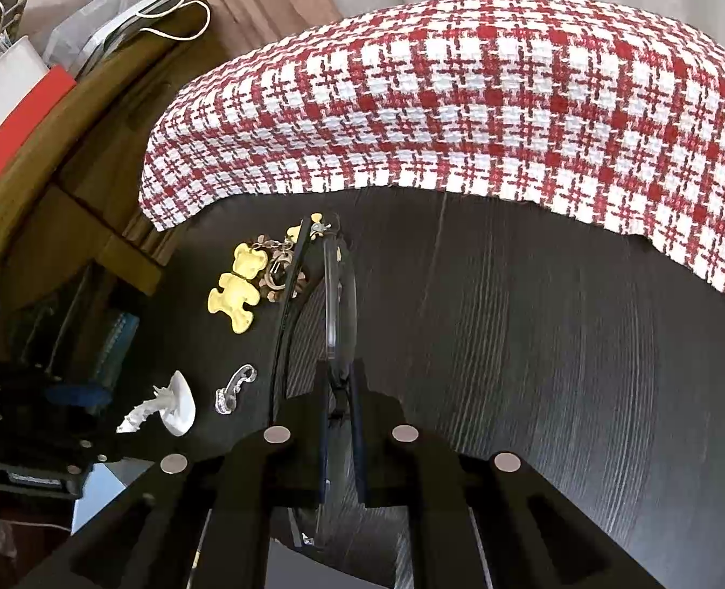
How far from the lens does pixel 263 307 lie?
10.00 inches

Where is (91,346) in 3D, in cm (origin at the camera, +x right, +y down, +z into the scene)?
(-40.8, 8.3, 37.7)

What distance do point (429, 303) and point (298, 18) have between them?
631mm

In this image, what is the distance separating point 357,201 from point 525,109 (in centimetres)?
15.6

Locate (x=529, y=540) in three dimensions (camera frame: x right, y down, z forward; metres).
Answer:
(0.033, 0.046, 0.044)

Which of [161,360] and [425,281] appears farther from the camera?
[161,360]

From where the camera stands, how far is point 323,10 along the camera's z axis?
1.541ft

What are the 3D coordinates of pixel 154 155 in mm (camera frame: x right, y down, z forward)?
(-219, -148, 280)

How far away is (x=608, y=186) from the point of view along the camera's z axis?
0.181m

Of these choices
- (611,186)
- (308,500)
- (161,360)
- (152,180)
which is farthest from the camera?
(152,180)

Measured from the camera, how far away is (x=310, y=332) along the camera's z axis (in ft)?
0.749

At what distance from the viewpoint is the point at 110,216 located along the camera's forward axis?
35.1 centimetres

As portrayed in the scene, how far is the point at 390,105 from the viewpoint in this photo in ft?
0.645

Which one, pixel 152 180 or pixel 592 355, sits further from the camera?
pixel 152 180

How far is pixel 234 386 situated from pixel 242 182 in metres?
0.214

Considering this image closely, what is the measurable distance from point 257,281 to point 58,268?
0.303m

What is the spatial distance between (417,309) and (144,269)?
0.415m

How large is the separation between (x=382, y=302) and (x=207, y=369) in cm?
15.2

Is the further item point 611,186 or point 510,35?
point 611,186

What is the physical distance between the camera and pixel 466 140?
0.211m

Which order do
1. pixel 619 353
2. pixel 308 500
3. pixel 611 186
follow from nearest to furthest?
1. pixel 308 500
2. pixel 619 353
3. pixel 611 186

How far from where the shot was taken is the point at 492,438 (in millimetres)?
159

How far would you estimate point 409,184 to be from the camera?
260mm
